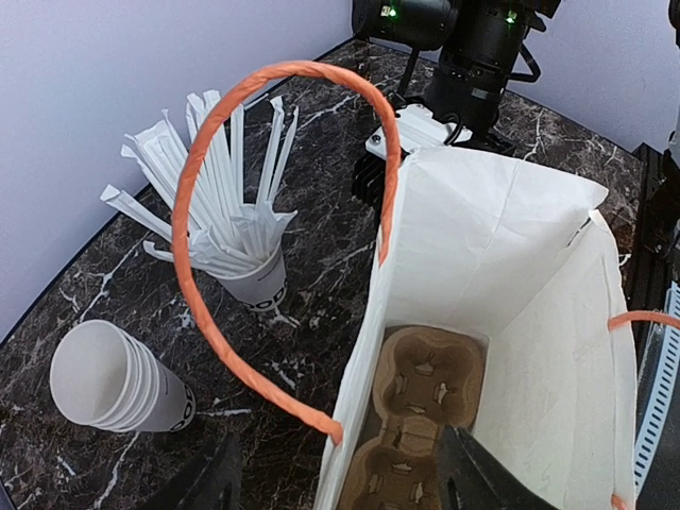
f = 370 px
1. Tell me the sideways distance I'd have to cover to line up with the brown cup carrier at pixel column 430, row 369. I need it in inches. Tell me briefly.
3.8 inches right, approximately.
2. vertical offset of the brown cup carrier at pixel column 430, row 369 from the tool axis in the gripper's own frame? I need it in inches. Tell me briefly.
It's 6.2 inches down in the gripper's frame.
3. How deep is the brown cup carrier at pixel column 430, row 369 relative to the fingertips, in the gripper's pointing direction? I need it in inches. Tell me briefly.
8.2 inches along the approach axis.
